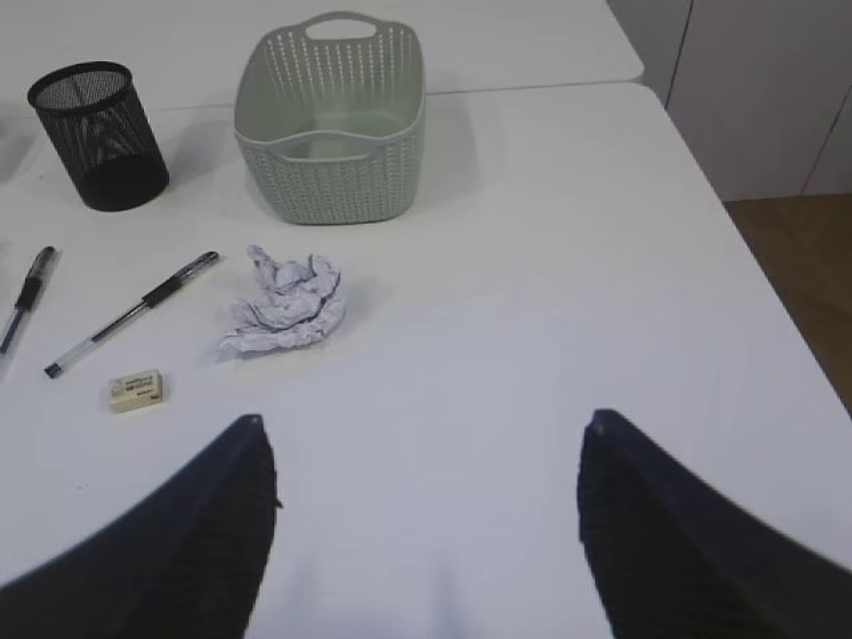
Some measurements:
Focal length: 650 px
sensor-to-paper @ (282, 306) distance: 18 in
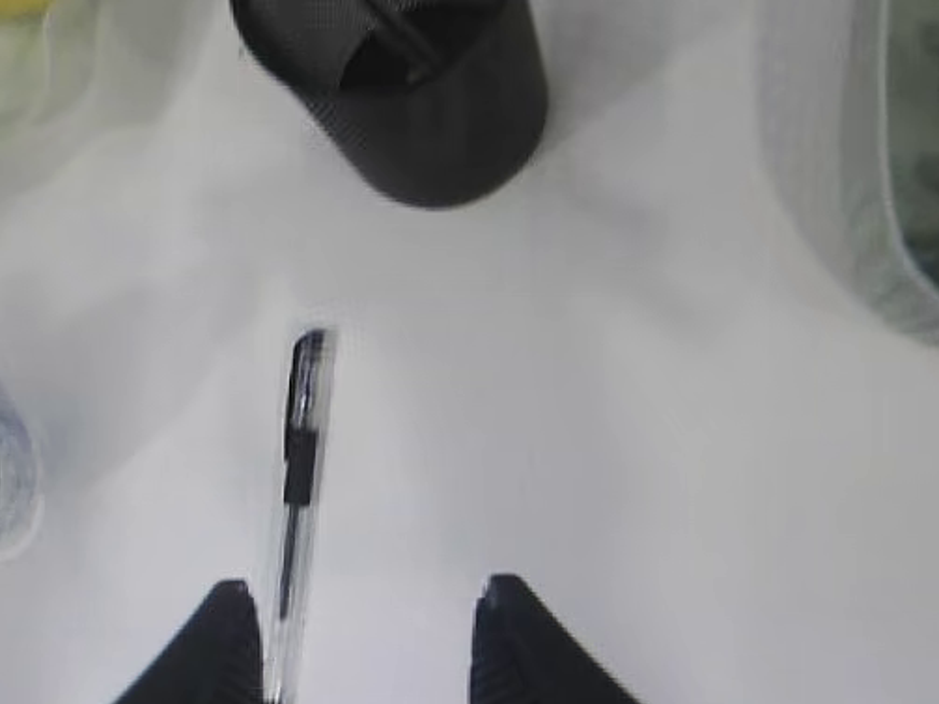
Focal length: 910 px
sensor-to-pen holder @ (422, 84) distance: 10 in
